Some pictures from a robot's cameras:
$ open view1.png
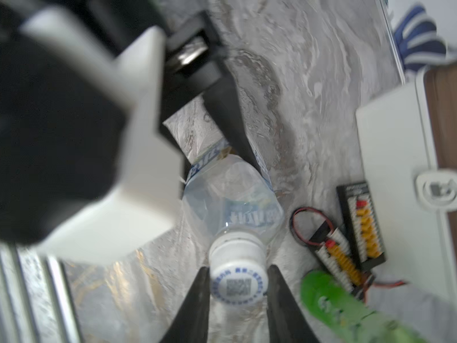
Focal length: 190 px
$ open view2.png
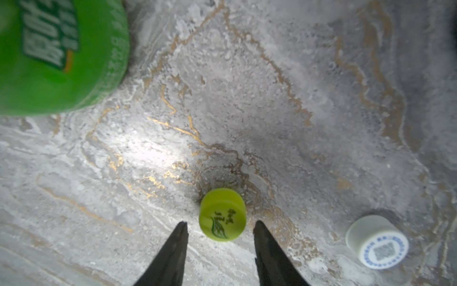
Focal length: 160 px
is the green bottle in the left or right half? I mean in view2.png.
left
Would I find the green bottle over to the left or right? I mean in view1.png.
right
